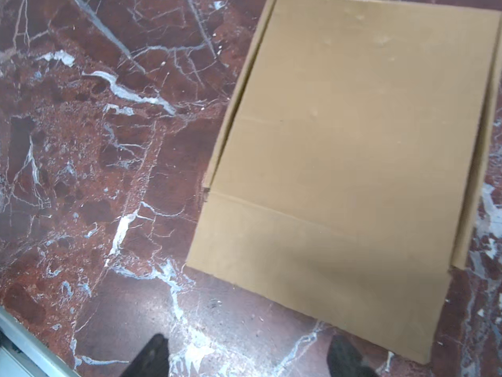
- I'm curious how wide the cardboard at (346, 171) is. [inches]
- About 6.1 inches.
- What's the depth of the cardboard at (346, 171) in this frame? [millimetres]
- About 164 millimetres.
